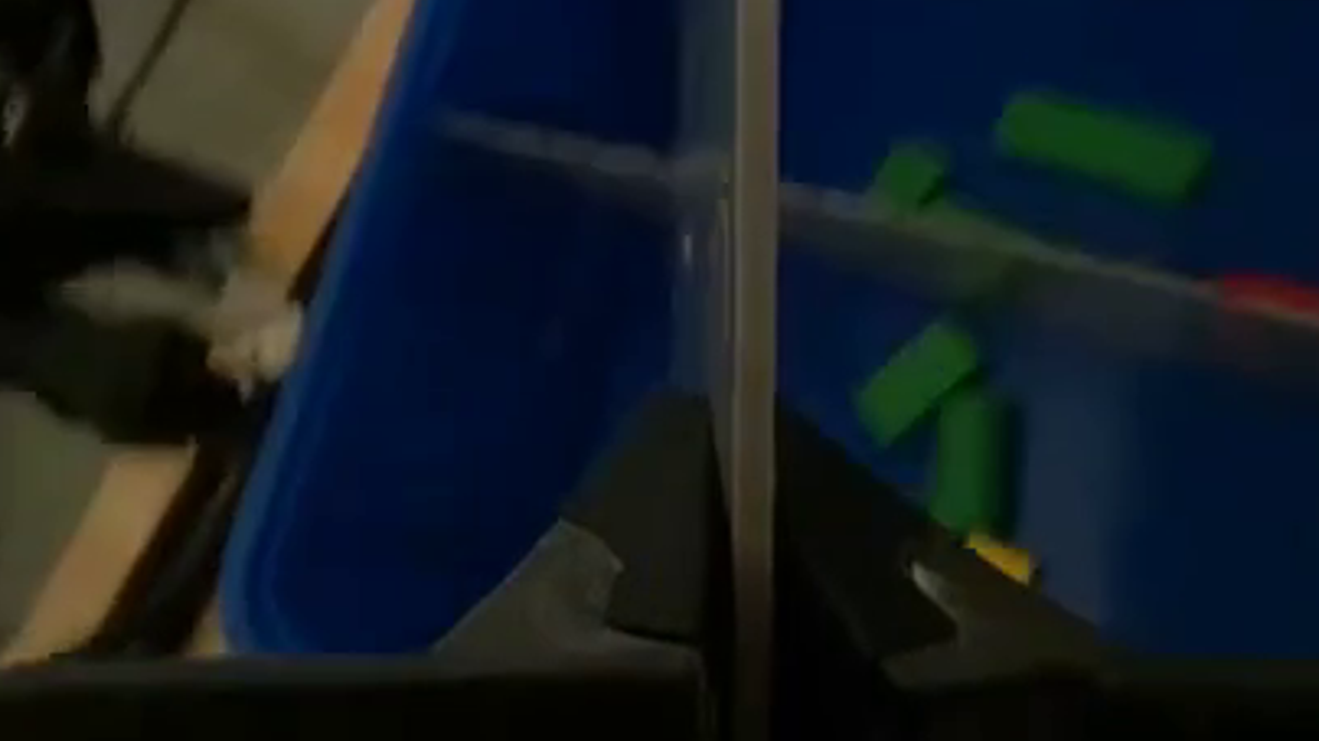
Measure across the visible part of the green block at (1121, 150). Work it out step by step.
Real size ~ 9.3 cm
Edges: (1003, 117), (1204, 174)
Size in pixels = sqrt((1204 - 1003)**2 + (174 - 117)**2) = 209 px
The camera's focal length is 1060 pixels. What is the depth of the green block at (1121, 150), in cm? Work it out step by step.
Distance = focal length * real size / size in pixels = 1060 * 9.3 / 209 = 47.2 cm
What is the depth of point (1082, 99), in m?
0.51
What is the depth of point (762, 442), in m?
0.09
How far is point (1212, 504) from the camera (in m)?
0.43
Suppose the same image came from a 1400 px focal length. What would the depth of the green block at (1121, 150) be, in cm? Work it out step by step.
Distance = focal length * real size / size in pixels = 1400 * 9.3 / 209 = 62.3 cm
